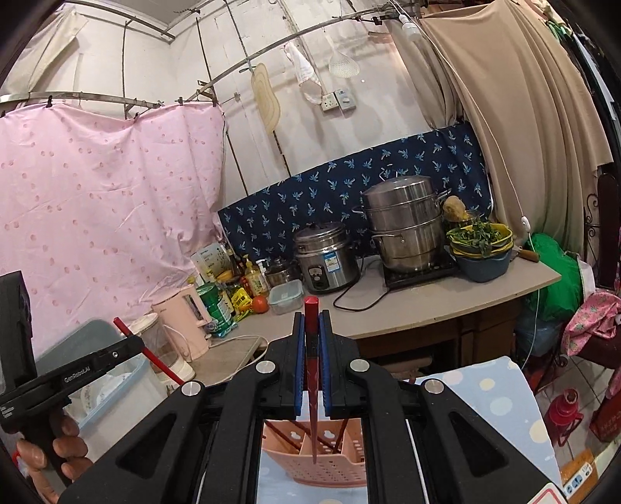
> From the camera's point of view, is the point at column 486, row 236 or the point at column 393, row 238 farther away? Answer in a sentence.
That would be the point at column 393, row 238.
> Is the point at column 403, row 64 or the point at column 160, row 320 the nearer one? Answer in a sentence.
Pretty sure it's the point at column 160, row 320.
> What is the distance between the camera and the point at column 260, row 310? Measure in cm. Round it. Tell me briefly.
102 cm or so.
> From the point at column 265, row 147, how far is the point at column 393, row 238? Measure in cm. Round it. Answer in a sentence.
That's roughly 89 cm.
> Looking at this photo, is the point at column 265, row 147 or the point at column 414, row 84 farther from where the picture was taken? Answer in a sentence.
The more distant is the point at column 265, row 147.
